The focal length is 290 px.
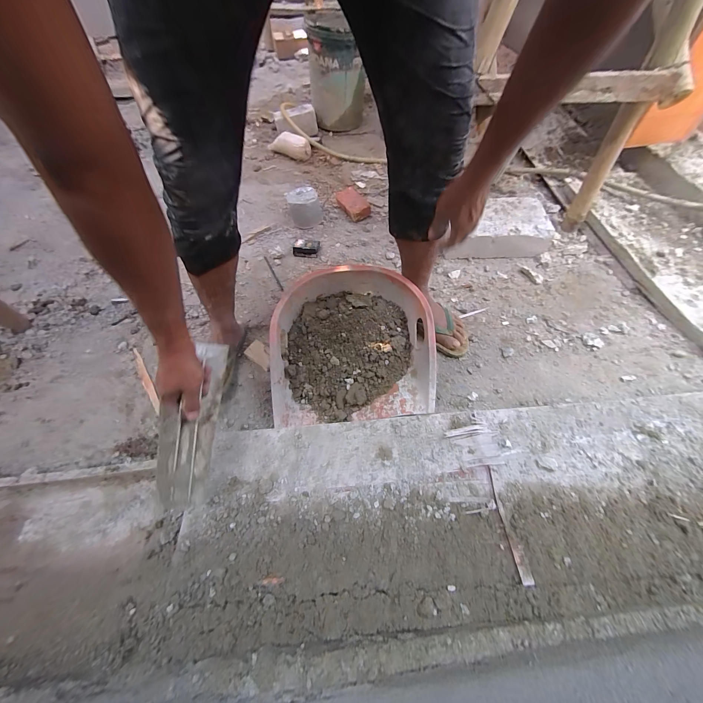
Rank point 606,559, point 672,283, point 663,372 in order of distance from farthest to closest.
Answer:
point 672,283 → point 663,372 → point 606,559

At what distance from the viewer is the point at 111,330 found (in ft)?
2.962

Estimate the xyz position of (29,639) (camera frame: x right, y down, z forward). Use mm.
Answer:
(-537, 481, 492)

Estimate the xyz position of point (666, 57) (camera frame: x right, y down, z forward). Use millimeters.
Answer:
(778, -726, 728)

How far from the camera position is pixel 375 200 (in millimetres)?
1226

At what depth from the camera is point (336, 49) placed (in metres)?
1.282

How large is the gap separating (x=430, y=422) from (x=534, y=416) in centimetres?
22.3

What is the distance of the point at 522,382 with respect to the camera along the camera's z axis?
2.442ft

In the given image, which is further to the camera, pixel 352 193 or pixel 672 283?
pixel 352 193

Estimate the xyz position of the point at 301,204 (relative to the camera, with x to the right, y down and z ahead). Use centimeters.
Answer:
(-19.1, -56.3, 112.7)

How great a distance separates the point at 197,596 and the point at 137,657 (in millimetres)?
102

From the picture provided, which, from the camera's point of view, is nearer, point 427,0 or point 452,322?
point 427,0

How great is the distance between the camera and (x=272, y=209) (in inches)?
47.52

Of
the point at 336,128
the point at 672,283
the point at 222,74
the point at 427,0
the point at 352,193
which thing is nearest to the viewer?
the point at 427,0

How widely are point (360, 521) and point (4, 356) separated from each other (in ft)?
3.637

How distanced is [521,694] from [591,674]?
0.097 metres

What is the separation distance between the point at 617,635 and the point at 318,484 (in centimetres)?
50.3

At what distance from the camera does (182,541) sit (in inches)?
21.95

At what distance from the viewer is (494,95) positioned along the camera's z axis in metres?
0.722

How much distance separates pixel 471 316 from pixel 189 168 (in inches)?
30.22

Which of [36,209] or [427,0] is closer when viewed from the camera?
[427,0]

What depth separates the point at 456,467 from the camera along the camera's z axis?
0.602m

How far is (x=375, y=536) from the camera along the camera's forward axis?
544 mm
